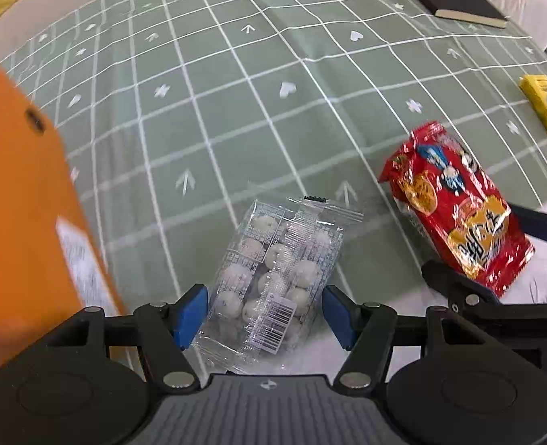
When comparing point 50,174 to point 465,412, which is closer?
point 465,412

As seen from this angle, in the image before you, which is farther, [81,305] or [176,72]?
[176,72]

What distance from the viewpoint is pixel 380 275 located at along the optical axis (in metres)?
0.17

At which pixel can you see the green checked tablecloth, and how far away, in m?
(226,112), 0.211 m

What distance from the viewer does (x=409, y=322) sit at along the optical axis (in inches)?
3.49

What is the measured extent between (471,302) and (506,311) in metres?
0.02

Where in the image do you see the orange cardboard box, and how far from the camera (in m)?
[17,200], 0.105 m

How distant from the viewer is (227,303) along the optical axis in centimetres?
13.8

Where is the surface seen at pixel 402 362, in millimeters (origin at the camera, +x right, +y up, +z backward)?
(73, -79, -146)

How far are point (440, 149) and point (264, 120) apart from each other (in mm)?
120

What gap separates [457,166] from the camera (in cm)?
15.5

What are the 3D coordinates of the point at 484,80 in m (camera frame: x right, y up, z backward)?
(0.209, 0.139, -0.218)

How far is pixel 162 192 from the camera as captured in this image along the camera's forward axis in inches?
7.51

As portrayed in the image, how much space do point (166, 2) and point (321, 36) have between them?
21.3 centimetres

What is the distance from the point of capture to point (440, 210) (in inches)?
5.94

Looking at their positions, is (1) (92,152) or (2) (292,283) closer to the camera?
(2) (292,283)

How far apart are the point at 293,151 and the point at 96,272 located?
0.486 ft

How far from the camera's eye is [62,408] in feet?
0.14

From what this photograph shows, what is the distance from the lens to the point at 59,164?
18.7cm
